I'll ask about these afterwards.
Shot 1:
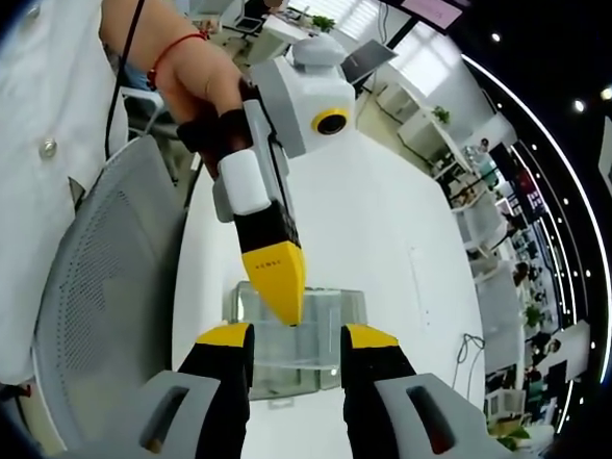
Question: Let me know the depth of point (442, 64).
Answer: 3.25 m.

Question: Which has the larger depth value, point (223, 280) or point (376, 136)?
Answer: Point (376, 136).

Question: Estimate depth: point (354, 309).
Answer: 0.37 m.

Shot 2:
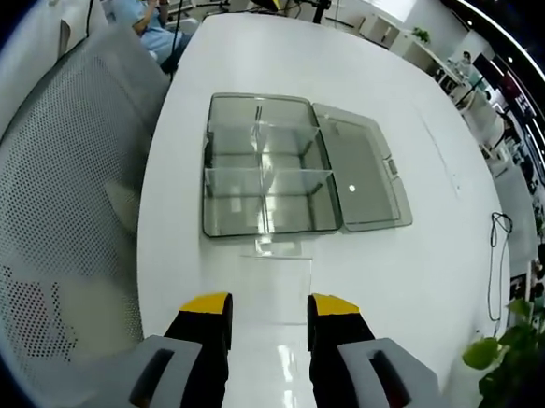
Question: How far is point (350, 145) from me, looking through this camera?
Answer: 0.23 m.

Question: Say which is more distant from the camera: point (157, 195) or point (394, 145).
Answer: Point (394, 145).

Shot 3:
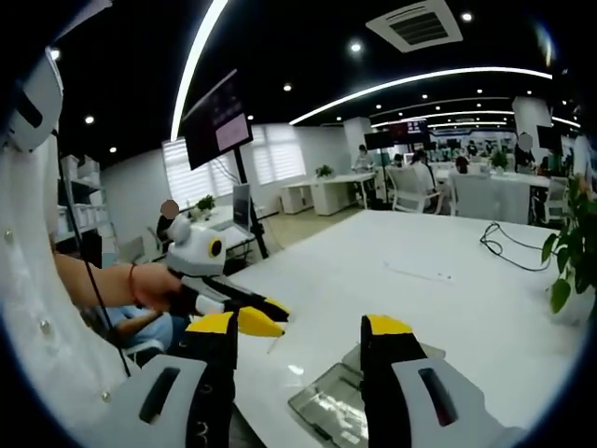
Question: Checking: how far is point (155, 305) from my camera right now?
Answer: 0.21 m.

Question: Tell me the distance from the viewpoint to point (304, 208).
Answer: 5.27 m.

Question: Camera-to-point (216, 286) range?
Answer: 0.25 m.

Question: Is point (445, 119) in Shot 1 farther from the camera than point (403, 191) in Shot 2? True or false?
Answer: True.

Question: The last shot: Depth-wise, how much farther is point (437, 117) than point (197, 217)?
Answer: 1.65 m.

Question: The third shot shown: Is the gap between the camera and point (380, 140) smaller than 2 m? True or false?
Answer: False.

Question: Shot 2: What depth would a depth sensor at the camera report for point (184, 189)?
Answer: 0.20 m.

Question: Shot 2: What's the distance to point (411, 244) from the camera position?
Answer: 0.23 m.

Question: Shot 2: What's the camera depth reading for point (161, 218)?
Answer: 0.18 m.

